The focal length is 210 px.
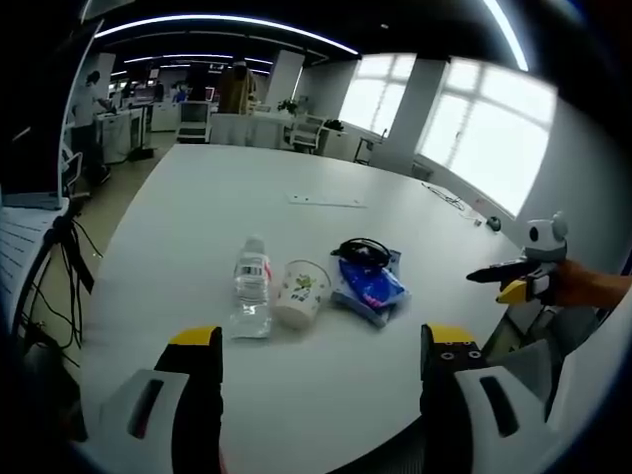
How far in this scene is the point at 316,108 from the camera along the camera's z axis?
4.989 m

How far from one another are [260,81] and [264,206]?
21.641 feet

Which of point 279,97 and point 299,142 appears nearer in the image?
point 299,142

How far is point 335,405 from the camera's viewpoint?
19.3 centimetres

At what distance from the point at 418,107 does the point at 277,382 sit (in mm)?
3436

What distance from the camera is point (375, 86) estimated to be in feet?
10.480

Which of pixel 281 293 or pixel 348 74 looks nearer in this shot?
pixel 281 293

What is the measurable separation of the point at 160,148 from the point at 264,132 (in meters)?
3.130

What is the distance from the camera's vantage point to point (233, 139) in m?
1.033

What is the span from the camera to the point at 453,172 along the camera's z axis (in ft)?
7.279

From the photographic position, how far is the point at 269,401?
7.11 inches

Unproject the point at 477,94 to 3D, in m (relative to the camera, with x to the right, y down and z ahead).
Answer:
(2.048, -1.834, 1.618)

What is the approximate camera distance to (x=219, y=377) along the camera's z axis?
0.069 meters

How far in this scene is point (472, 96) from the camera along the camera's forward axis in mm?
1695

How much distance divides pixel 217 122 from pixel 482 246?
1524mm

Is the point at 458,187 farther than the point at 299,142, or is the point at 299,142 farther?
the point at 299,142

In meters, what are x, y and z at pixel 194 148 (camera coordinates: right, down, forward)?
(-0.567, -0.408, 0.801)

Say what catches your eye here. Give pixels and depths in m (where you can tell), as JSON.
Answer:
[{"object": "pale table", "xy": [196, 198], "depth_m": 0.471}, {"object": "thin white strip", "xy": [326, 201], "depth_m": 0.654}, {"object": "blue packet", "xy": [368, 288], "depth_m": 0.356}, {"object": "clear water bottle", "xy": [251, 288]}, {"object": "paper cup", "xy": [301, 293], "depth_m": 0.263}]
